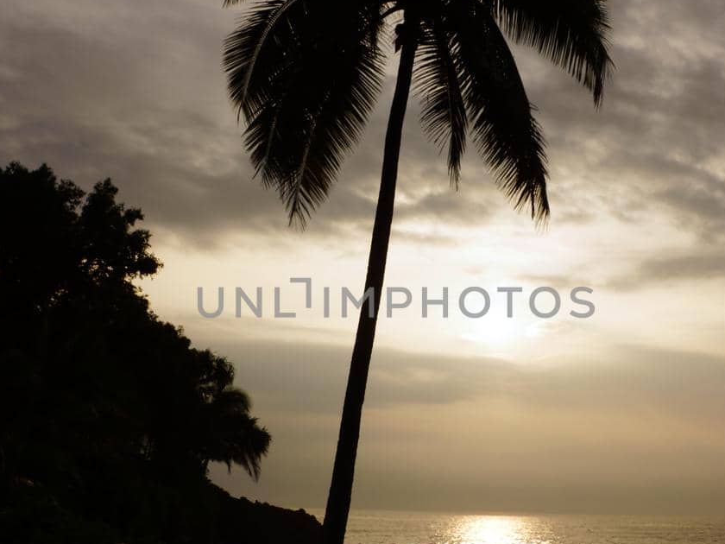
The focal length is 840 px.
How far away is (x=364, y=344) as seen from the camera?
1302cm

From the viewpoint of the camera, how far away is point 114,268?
2639cm

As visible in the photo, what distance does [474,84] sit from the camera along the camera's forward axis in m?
14.1

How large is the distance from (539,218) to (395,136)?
113 inches

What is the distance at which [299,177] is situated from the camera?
14.5 m

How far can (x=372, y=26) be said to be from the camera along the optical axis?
14.1 m

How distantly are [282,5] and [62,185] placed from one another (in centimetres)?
1431

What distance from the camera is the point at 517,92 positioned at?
13.8m

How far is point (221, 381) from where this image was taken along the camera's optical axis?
47148 millimetres

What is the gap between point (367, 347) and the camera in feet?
42.7

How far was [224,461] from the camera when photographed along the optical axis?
46.5 meters

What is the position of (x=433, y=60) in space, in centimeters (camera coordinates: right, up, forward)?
(124, 365, 1455)

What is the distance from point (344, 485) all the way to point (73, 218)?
16.5 meters

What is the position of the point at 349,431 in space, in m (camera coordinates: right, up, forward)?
(-0.20, -2.44, 12.78)

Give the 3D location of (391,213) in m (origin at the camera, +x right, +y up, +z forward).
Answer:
(0.47, 0.93, 13.51)
